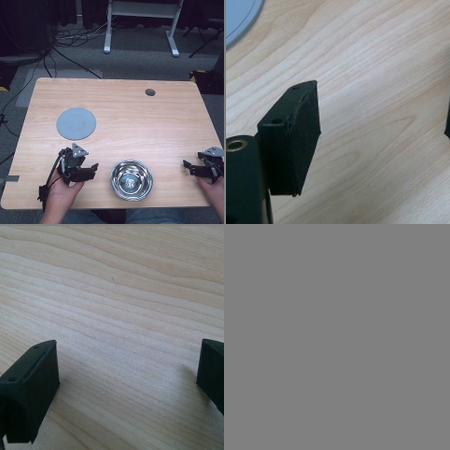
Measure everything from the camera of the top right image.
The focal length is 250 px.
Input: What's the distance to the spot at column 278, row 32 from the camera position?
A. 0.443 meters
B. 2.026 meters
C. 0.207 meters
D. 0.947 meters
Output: C. 0.207 meters
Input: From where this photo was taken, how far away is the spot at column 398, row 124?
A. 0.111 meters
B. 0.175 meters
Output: B. 0.175 meters
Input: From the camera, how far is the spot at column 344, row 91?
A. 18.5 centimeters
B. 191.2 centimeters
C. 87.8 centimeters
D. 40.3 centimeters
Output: A. 18.5 centimeters
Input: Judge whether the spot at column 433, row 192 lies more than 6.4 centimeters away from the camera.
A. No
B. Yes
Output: B. Yes
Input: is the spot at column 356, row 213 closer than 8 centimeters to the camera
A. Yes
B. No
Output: B. No
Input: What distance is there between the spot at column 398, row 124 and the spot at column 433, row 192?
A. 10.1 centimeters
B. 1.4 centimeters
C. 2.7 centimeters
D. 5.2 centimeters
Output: D. 5.2 centimeters
